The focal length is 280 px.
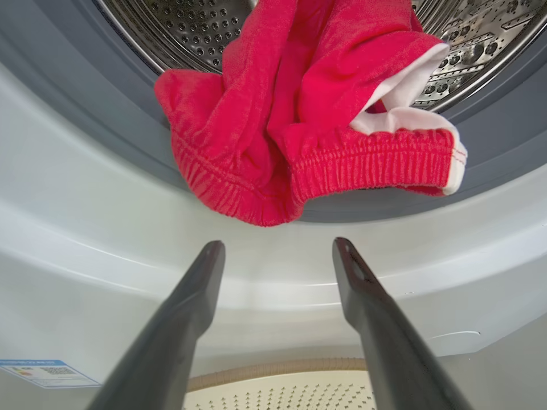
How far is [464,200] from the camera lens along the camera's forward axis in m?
0.157

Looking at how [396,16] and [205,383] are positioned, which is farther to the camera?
[205,383]

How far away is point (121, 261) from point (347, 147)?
14.1 centimetres

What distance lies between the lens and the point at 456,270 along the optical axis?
0.194m

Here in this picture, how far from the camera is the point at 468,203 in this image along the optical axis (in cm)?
15.9

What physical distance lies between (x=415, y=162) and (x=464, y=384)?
0.392 metres

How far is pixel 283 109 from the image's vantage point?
118 millimetres

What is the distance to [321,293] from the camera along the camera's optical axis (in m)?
0.197

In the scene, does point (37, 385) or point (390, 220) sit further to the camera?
point (37, 385)

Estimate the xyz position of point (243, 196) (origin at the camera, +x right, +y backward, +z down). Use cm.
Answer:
(-1.2, -11.4, -0.3)

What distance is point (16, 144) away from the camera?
10.7cm

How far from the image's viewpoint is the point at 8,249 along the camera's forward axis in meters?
0.133

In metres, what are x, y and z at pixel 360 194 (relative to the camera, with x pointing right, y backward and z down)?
(0.046, -0.148, -0.006)

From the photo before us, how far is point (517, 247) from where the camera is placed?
18.1 cm

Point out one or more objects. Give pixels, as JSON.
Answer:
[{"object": "steel drum", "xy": [171, 35]}, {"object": "blue sticker", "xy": [41, 371]}, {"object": "grey gasket", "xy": [109, 130]}]

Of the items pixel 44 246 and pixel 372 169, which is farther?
pixel 44 246

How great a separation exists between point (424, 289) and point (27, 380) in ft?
1.301

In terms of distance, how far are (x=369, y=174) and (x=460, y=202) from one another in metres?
0.092
